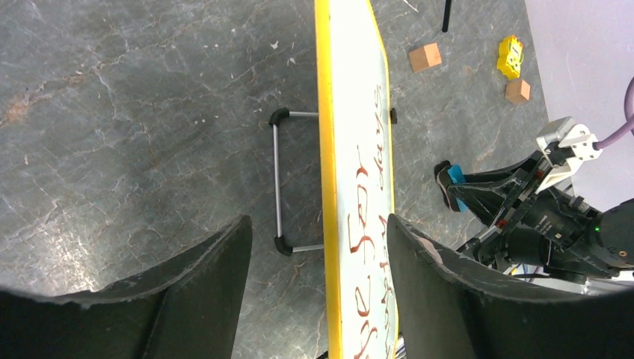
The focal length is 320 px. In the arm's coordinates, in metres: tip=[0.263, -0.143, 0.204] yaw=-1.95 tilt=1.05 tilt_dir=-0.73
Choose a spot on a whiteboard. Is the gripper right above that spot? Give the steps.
Whiteboard: at (355, 127)
Where the gripper would land: (317, 221)
Gap right in the picture ≈ 0.033 m
Gap up in the picture ≈ 0.051 m
Picture right, in the arm's axes = (cos(yaw), sin(yaw)) = (cos(-1.95), sin(-1.95)) = (-0.370, -0.929)
Picture up, in the arm's axes = (-sin(yaw), cos(yaw)) = (0.929, -0.370)
Move = gap right × picture right + gap up × picture up = 0.033 × (-0.370, -0.929) + 0.051 × (0.929, -0.370) = (0.035, -0.050) m
Goal = tip + move = (0.263, -0.143) + (0.035, -0.050) = (0.298, -0.193) m
Distance to move = √(0.035² + (-0.050)²) = 0.061 m
Lined up (within 0.02 m)? 0.061 ≥ 0.02, so no
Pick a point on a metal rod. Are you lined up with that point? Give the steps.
Metal rod: at (276, 149)
Where the gripper would land: (317, 221)
Gap right in the picture ≈ 0.060 m (as if seen from straight overhead; perspective puts the point's pixel left of the landing spot)
Gap up in the picture ≈ 0.068 m
Picture right, in the arm's axes = (cos(yaw), sin(yaw)) = (cos(-1.95), sin(-1.95)) = (-0.370, -0.929)
Picture up, in the arm's axes = (-sin(yaw), cos(yaw)) = (0.929, -0.370)
Move = gap right × picture right + gap up × picture up = 0.060 × (-0.370, -0.929) + 0.068 × (0.929, -0.370) = (0.041, -0.081) m
Goal = tip + move = (0.263, -0.143) + (0.041, -0.081) = (0.304, -0.224) m
Distance to move = √(0.041² + (-0.081)²) = 0.091 m
Lined up (within 0.02 m)? 0.091 ≥ 0.02, so no
